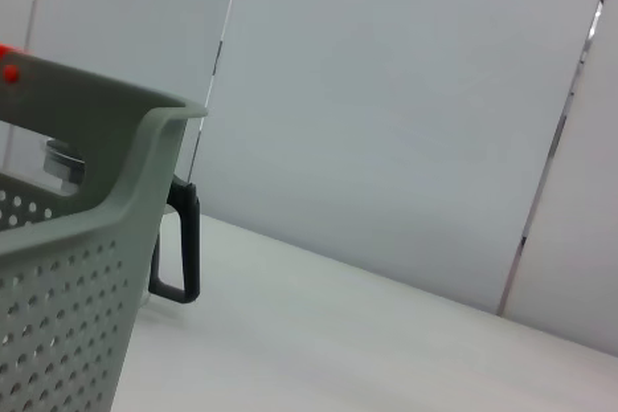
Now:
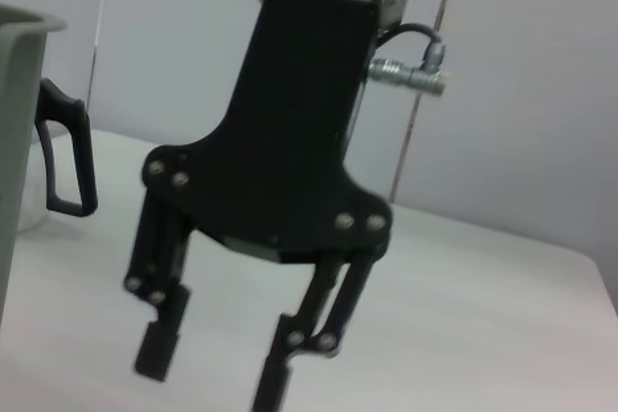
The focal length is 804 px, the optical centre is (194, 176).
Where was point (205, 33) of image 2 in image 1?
[314, 124]
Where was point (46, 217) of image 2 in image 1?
[147, 301]
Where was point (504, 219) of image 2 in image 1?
out of view
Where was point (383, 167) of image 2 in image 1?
[495, 276]
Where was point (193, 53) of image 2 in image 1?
[300, 143]
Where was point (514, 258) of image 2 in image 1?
out of view
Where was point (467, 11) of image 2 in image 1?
[595, 120]
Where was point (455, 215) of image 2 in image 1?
[573, 334]
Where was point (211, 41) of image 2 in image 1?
[319, 132]
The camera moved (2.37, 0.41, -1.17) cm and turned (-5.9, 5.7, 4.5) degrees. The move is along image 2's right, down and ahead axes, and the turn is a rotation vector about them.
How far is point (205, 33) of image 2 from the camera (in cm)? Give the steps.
Same point in image 1: (314, 124)
Lens distortion: small
With the camera's turn undone = (314, 124) rotated by (5.9, -5.7, -4.5) degrees = (226, 35)
Disparity in x = 226 - 205 = 21 px
Pixels from centre = 226 - 194 = 32 px
Depth = (focal length * move right - pixels from centre * move ahead) / disparity = (804 * 2.37 - 32 * (-1.17)) / 21 = (1905.48 - (-37.44)) / 21 = 1942.92 / 21 = 92.5 cm
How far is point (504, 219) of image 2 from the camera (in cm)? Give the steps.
Same point in image 1: out of view, so can't triangulate
Depth by eye ≈ 88.3 cm
